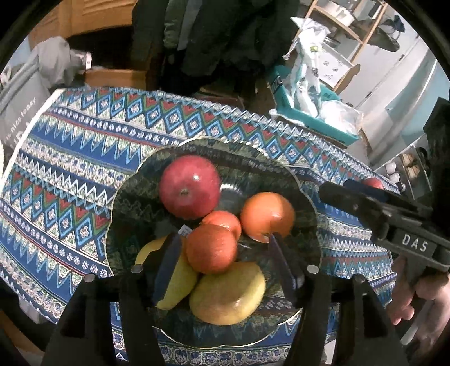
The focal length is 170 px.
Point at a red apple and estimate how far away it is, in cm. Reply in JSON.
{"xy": [190, 187], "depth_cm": 16.7}
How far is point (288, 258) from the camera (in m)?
0.083
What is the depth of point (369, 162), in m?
1.181
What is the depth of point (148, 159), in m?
0.184
